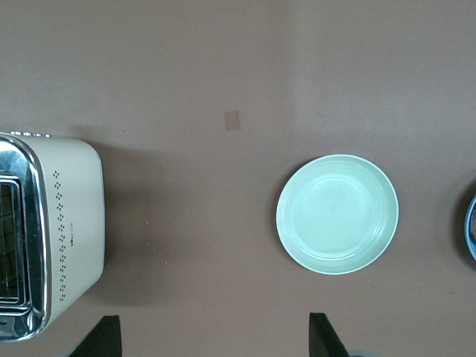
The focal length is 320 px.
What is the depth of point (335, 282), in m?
0.558
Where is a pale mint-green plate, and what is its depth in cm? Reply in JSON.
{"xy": [337, 210], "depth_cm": 53.2}
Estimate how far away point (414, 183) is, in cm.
53.1
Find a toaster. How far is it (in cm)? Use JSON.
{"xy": [38, 199], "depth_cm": 35.3}
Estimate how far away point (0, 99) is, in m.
0.508
